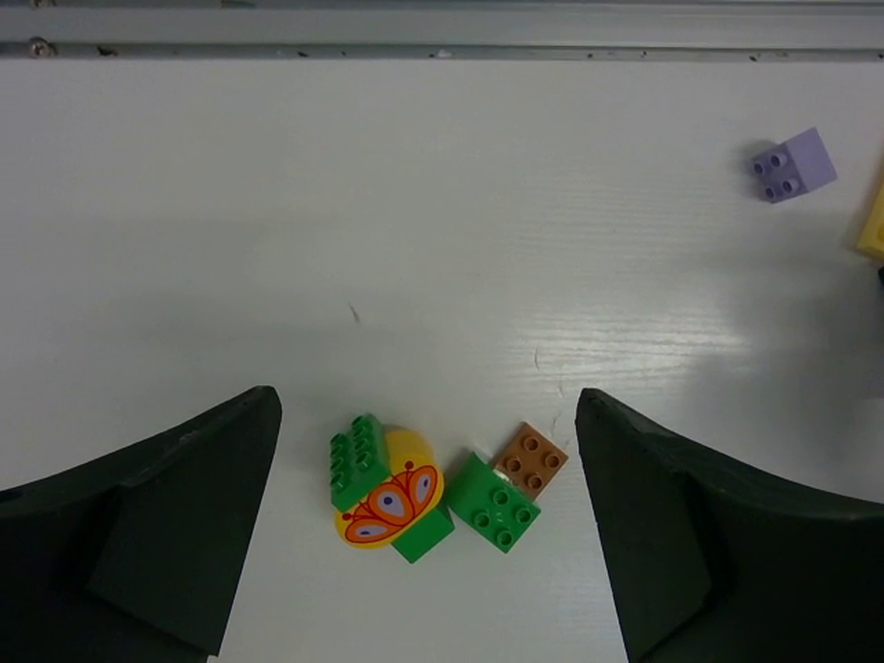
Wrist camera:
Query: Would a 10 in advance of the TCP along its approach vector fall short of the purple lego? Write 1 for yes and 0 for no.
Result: 0
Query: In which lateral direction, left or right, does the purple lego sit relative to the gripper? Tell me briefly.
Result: Confirmed: right.
